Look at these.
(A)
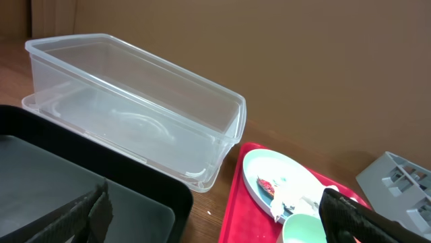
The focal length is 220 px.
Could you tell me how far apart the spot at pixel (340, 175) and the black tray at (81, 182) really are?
22.8 in
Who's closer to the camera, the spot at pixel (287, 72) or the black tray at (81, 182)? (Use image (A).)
the black tray at (81, 182)
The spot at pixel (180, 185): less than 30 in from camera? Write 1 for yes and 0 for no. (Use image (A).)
1
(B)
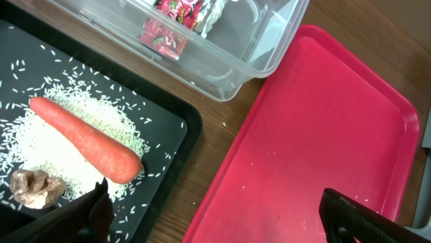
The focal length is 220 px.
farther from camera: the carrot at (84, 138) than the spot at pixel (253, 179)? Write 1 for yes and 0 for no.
0
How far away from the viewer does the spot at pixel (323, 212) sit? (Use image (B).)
3.7 in
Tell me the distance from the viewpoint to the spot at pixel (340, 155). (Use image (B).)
13.7 in
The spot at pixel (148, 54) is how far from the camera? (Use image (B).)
10.9 in
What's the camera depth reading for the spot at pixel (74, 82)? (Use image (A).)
12.0 in
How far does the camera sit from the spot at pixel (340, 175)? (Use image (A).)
22.3 in
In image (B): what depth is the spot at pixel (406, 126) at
15.7 in
